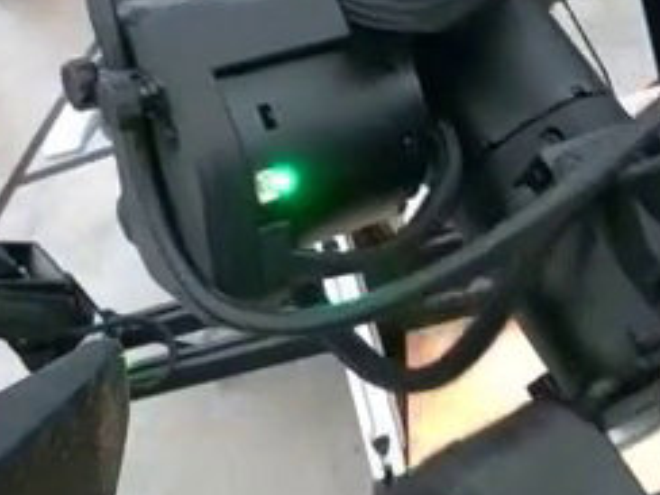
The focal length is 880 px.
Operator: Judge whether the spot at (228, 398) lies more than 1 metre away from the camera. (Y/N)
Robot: Y
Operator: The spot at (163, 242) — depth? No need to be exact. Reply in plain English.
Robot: The scene depth at the spot at (163, 242) is 0.2 metres.
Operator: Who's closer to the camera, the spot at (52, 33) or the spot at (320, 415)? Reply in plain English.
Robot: Between the spot at (52, 33) and the spot at (320, 415), the one more in the foreground is the spot at (320, 415).
